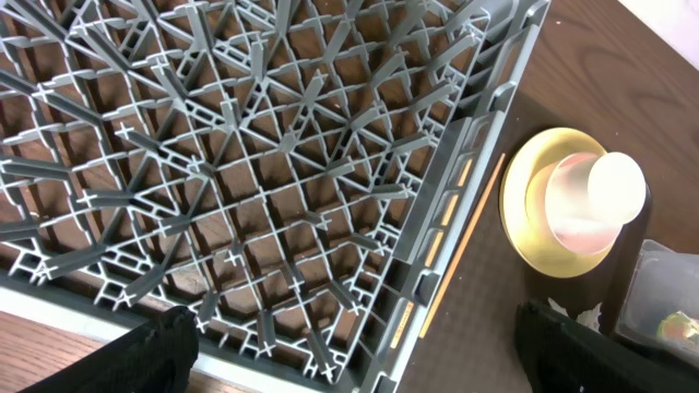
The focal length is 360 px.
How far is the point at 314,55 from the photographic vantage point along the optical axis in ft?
1.24

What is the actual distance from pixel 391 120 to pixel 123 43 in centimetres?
27.0

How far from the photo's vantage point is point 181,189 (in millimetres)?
335

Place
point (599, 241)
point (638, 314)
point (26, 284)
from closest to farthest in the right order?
point (26, 284) → point (599, 241) → point (638, 314)

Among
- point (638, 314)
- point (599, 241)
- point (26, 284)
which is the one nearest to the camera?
point (26, 284)

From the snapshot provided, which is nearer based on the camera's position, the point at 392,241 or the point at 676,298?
the point at 392,241

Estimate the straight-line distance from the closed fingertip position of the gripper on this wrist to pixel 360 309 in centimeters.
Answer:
29.0

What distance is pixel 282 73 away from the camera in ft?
1.19

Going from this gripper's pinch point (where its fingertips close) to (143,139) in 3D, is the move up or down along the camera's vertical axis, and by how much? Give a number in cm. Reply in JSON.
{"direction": "up", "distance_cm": 8.2}

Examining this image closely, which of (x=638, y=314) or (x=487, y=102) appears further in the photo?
(x=638, y=314)

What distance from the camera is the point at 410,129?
1.310 ft

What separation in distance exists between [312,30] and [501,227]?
1.034ft

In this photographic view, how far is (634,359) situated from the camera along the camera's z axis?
0.200 ft

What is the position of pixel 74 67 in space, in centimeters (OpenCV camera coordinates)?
(-24.8, -11.6, 31.4)

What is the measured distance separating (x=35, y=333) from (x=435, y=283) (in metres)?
0.35

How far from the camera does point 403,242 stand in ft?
1.23

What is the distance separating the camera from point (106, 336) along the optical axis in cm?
29.9

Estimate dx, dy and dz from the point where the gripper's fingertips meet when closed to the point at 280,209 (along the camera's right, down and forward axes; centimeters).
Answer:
(-7.2, -2.1, 26.5)

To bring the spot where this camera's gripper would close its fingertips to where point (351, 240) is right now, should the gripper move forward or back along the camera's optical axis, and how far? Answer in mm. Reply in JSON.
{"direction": "forward", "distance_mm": 275}

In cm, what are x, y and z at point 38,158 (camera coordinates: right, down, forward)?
(-27.6, -3.4, 30.9)

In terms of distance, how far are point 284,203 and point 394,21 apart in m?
0.24

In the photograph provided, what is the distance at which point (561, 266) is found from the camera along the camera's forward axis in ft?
1.45

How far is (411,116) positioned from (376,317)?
0.725 feet

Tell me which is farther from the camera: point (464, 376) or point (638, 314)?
point (638, 314)

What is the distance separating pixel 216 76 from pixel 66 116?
0.14 meters

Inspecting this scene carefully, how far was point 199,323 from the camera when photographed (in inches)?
12.10

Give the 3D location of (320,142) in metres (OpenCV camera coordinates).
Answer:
(-0.032, -0.057, 0.369)
